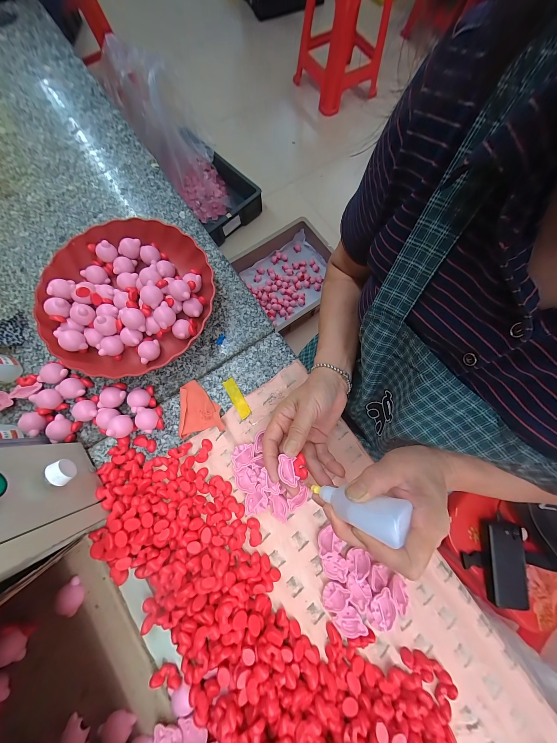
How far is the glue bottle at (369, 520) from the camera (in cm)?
22.2
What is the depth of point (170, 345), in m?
0.346
